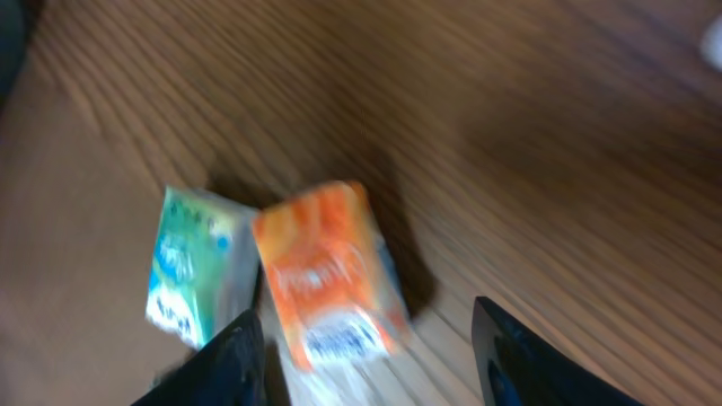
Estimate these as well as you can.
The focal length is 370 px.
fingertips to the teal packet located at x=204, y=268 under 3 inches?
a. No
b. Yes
a
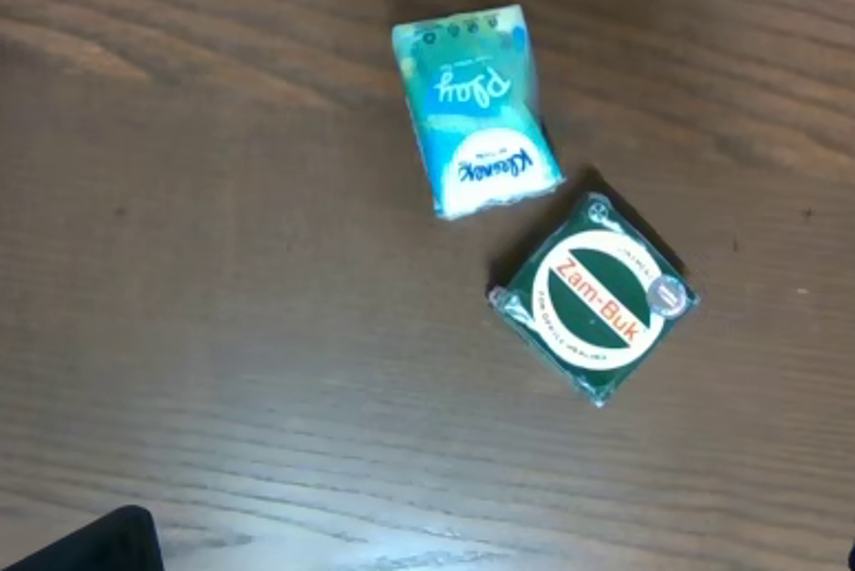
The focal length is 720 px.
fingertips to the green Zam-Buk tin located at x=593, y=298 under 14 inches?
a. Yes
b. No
a
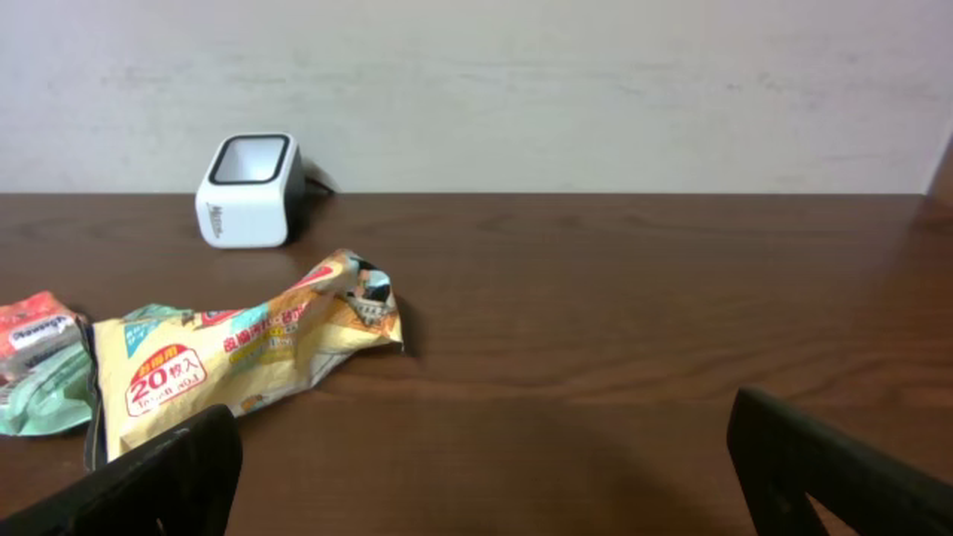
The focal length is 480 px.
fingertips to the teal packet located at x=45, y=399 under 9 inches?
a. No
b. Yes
a
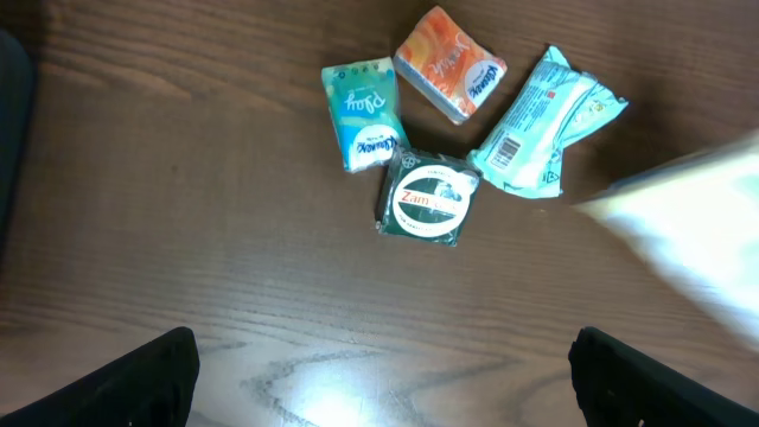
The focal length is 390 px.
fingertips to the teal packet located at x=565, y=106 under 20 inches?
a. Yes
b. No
a
